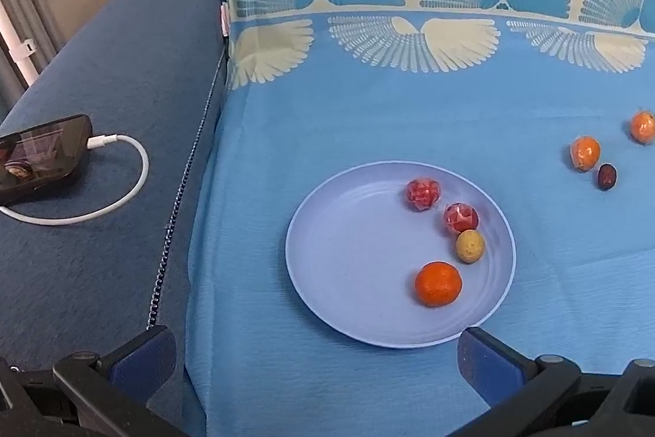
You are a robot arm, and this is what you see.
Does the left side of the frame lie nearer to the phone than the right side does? Yes
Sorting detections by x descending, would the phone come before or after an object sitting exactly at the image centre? After
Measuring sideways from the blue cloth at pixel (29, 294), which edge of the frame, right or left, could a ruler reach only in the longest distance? Right
